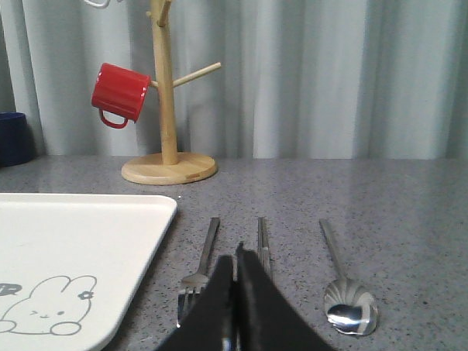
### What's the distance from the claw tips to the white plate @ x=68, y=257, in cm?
28.6

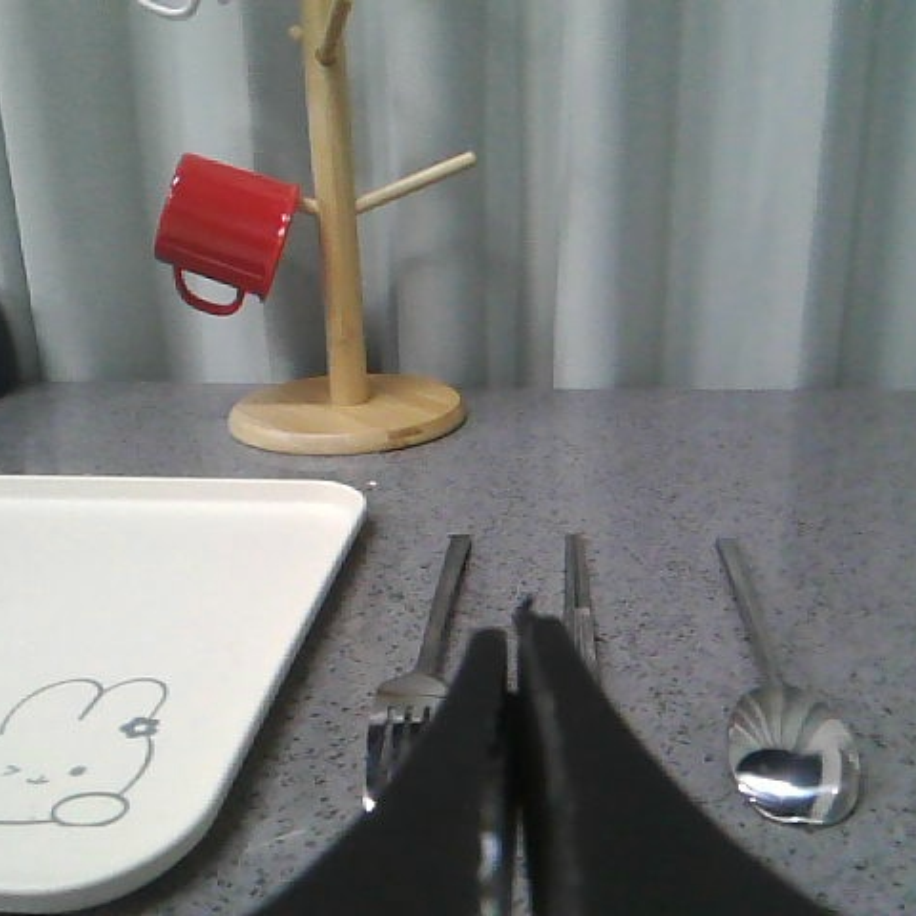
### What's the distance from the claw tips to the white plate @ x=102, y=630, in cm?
28.7

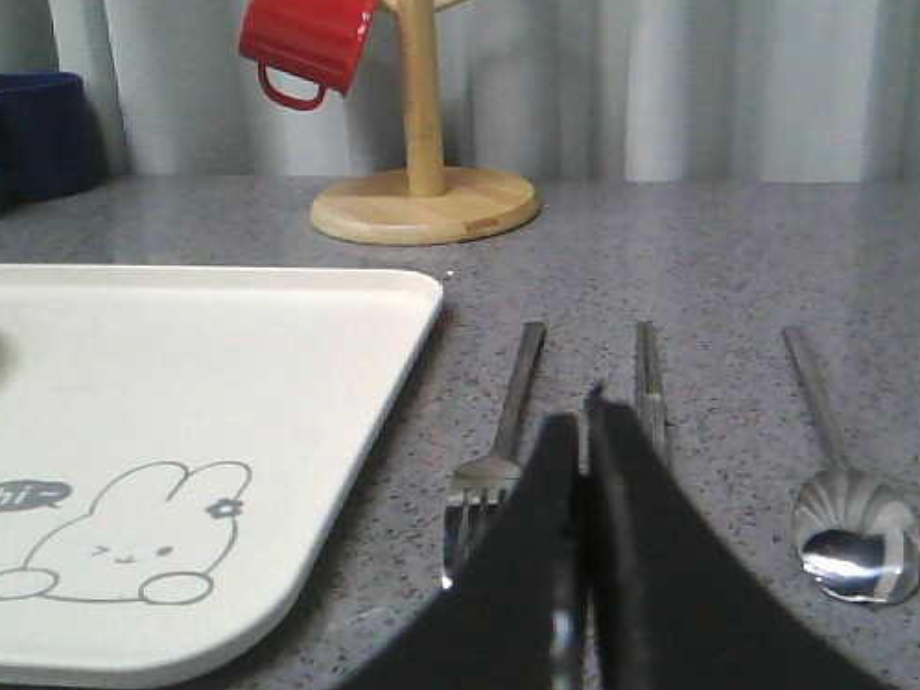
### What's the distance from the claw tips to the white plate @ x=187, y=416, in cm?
28.7

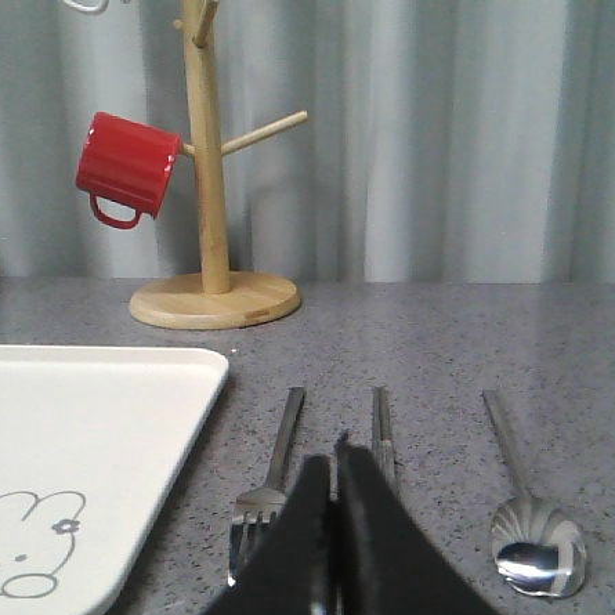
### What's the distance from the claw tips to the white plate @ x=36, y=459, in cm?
28.5

